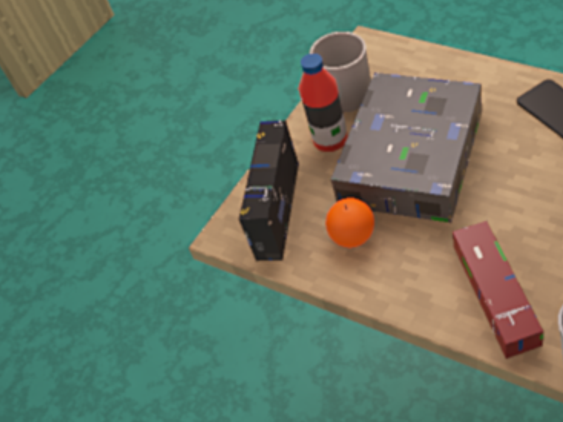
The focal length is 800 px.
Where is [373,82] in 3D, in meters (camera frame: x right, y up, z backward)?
(0.138, 0.196, -1.186)

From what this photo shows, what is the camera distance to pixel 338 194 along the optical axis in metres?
1.11

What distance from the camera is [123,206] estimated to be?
7.075ft

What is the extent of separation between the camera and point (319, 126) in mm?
1157

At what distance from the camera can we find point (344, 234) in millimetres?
1041

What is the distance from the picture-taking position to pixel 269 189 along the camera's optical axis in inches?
41.30

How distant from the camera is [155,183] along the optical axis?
2.18 metres

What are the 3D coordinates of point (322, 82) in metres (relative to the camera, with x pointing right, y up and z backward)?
(0.058, 0.181, -1.104)

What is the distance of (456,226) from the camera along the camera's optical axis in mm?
1063

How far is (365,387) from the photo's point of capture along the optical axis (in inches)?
66.27

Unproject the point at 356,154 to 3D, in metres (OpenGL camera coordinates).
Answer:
(0.105, 0.080, -1.103)

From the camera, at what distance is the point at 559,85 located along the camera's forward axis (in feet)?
3.84
